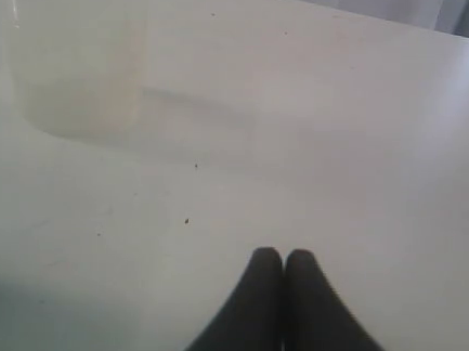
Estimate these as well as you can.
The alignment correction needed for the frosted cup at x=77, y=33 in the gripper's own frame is 12 cm to the left and 3 cm up.
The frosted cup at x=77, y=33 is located 27 cm from the end effector's fingertips.
